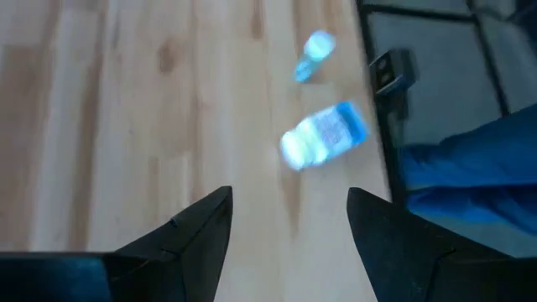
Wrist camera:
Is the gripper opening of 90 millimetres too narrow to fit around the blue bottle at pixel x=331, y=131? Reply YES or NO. NO
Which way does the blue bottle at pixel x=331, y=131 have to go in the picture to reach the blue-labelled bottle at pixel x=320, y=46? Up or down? up
